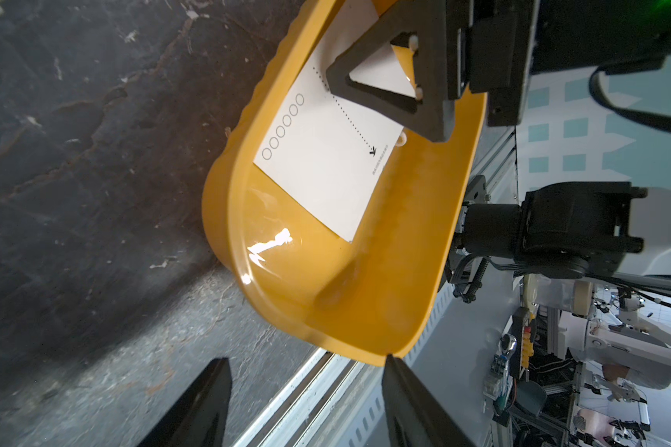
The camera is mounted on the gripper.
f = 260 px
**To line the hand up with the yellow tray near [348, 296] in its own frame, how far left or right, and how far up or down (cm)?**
3.5 right and 4.9 down

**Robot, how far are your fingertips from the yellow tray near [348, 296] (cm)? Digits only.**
11.3

